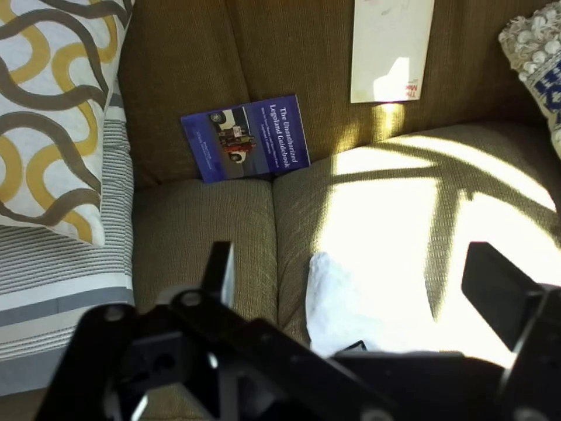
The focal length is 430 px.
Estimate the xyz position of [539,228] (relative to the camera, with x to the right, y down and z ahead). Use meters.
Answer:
(0.374, 0.027, 0.636)

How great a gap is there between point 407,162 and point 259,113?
28.3cm

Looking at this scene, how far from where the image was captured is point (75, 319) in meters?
0.637

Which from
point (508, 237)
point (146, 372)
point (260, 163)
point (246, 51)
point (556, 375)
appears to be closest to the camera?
point (556, 375)

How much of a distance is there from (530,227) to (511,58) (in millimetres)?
275

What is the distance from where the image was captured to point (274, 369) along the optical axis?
0.083 meters

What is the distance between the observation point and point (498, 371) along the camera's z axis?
9.3 centimetres

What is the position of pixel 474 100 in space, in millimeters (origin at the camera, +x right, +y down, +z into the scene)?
(343, -194, 773)

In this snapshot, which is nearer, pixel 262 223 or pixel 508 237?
pixel 508 237

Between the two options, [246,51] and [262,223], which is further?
[262,223]

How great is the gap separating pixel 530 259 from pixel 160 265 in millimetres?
586

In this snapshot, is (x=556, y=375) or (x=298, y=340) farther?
(x=298, y=340)

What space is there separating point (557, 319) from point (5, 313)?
735mm

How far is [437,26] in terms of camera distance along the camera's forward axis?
0.704 m

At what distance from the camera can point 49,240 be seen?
67.3 centimetres

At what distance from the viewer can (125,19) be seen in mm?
681

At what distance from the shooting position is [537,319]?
10.2 centimetres

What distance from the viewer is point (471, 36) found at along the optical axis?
711mm

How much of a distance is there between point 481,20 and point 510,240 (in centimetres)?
35.1

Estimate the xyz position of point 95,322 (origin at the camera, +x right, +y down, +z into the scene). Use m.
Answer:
(-0.045, 0.027, 0.102)

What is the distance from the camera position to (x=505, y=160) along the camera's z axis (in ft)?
2.271

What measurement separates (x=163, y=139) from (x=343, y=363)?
2.666 ft

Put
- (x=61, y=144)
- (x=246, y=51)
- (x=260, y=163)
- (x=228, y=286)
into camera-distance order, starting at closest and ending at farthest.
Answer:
1. (x=228, y=286)
2. (x=61, y=144)
3. (x=246, y=51)
4. (x=260, y=163)
